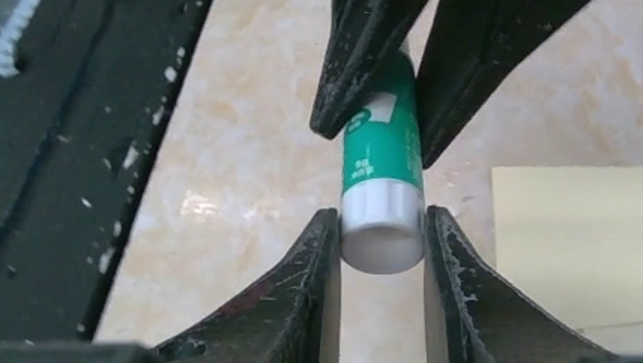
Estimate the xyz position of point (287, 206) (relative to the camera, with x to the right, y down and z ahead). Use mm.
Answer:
(-17, 13, 358)

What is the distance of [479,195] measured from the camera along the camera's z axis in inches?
13.49

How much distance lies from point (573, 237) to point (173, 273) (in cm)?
20.5

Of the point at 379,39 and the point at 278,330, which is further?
the point at 379,39

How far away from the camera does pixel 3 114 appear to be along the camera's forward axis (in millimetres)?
412

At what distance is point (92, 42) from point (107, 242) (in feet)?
0.48

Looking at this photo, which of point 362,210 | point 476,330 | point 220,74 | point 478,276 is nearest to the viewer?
point 476,330

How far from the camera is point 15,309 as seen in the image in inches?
13.69

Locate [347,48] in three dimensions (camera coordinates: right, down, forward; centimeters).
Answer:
(0.7, -3.2, 15.6)

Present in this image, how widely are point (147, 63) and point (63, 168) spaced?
0.276ft

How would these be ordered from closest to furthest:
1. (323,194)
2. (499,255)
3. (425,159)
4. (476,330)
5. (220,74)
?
(476,330) < (425,159) < (499,255) < (323,194) < (220,74)

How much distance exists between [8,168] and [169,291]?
0.13 m

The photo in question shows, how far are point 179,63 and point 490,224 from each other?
22.2 cm

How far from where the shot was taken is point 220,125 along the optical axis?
39.3 centimetres

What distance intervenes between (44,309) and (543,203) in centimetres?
25.8

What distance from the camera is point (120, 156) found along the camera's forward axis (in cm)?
38.9

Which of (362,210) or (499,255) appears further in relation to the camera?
(499,255)

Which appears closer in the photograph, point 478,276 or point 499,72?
point 478,276

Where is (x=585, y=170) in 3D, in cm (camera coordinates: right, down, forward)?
(14.4, -0.6, 34.0)

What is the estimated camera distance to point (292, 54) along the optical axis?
0.41 meters

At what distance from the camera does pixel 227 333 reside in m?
0.08

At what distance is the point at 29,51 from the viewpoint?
1.437 ft

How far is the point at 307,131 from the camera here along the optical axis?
1.251 ft
